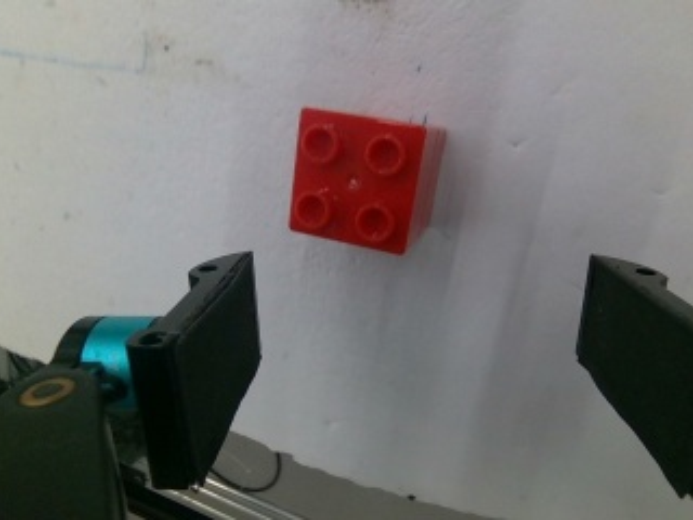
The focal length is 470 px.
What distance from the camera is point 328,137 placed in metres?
0.11

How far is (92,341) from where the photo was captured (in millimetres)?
80

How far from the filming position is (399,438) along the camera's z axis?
16.9cm

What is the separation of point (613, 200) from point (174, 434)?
0.12 metres

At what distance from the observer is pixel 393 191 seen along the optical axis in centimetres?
11.1

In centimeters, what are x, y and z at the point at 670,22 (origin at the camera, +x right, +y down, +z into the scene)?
(8.2, -6.0, 11.4)

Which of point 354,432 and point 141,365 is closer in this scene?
point 141,365

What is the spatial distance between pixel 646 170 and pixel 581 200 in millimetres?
18

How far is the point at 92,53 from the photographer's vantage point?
0.573 ft

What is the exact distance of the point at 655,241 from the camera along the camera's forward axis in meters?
0.13

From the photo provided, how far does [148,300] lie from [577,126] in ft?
0.55

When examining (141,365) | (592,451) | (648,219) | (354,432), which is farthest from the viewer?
(354,432)

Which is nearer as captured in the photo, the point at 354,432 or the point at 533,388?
the point at 533,388

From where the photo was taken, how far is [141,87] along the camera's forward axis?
0.17 m

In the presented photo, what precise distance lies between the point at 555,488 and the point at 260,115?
16.0 centimetres

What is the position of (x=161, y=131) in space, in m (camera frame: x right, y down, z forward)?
(-0.066, -0.046, 0.172)

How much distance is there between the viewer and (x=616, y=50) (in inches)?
4.71

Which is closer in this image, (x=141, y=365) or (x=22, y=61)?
(x=141, y=365)

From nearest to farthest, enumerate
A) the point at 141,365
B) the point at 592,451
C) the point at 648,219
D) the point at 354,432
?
the point at 141,365 < the point at 648,219 < the point at 592,451 < the point at 354,432

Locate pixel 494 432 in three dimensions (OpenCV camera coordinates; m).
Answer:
(0.050, 0.059, 0.157)

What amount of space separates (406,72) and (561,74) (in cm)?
4.4

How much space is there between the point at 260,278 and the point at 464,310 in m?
0.07

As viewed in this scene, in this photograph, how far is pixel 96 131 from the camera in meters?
0.18
